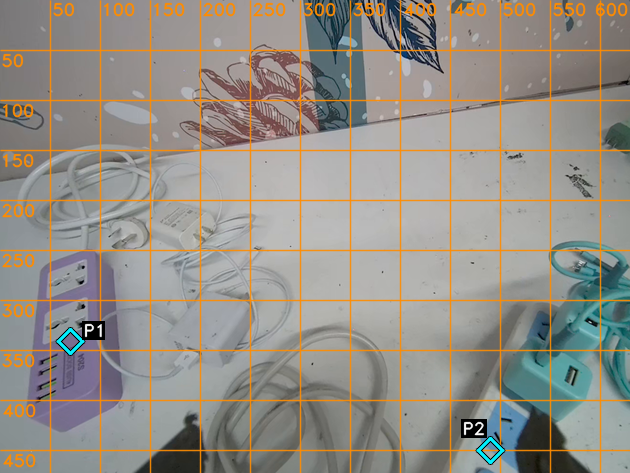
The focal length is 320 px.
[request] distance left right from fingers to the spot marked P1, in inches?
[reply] left 9.3
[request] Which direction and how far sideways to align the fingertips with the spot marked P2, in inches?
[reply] right 3.6
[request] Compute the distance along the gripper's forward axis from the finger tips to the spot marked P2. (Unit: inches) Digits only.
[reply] 2.9
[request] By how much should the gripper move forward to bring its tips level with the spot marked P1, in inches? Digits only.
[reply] 5.9
